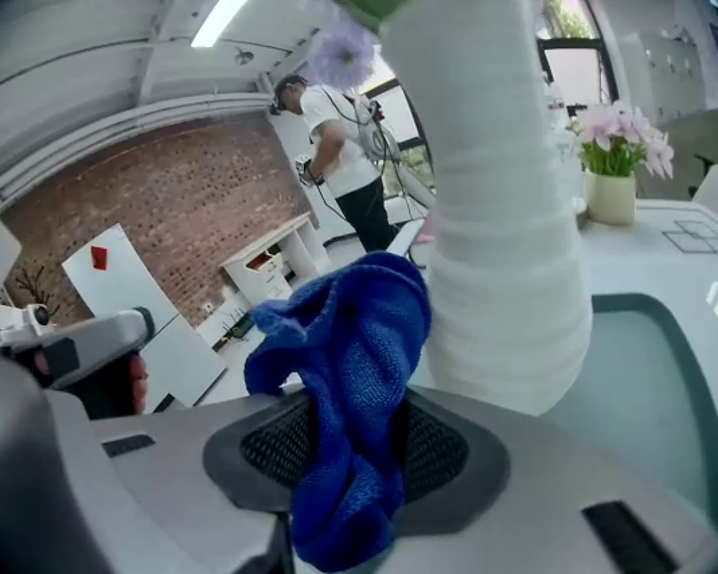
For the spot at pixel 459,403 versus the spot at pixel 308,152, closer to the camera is the spot at pixel 459,403.
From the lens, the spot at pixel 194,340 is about 4.6 feet away.
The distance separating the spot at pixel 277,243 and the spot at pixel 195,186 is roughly 4.1 feet.
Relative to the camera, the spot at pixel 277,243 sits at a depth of 8.2 feet.
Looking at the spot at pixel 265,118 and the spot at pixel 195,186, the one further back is the spot at pixel 265,118.
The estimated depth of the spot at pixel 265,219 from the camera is 8.5 feet.
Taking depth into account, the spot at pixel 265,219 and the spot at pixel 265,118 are 5.5 feet apart.
